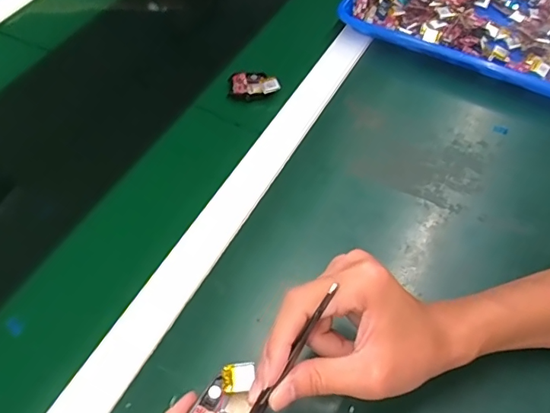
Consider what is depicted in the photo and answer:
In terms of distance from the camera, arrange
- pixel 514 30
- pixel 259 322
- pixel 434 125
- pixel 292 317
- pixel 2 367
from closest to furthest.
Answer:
pixel 292 317
pixel 259 322
pixel 2 367
pixel 434 125
pixel 514 30

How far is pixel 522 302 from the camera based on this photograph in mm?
330

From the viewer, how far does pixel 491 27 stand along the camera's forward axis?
0.568m

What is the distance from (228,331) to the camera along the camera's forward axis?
403 mm

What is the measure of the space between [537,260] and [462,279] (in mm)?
73

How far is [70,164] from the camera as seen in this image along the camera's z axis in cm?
110.8

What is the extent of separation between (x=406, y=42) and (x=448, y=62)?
55 millimetres

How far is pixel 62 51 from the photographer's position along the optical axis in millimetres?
961

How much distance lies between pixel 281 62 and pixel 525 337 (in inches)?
19.87

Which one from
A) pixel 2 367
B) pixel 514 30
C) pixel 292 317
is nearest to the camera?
pixel 292 317

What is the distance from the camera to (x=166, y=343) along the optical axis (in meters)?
0.402

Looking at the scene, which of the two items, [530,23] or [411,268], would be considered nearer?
[411,268]

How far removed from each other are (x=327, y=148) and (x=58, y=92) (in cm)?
72.4

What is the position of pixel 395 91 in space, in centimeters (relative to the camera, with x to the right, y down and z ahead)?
(14.2, -13.6, 56.1)

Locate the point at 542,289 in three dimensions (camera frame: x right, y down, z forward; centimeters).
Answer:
(19.3, 6.0, 33.9)

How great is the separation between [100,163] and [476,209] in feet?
2.915

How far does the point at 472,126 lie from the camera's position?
50.4 cm

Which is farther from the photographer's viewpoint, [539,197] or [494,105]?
[494,105]

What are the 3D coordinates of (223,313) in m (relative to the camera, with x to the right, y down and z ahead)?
(-0.041, 0.087, 0.411)

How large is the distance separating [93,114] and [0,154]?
0.203 meters

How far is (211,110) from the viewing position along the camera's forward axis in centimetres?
54.0

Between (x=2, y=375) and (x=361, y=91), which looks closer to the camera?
(x=2, y=375)

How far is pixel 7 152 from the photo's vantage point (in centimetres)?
106.2
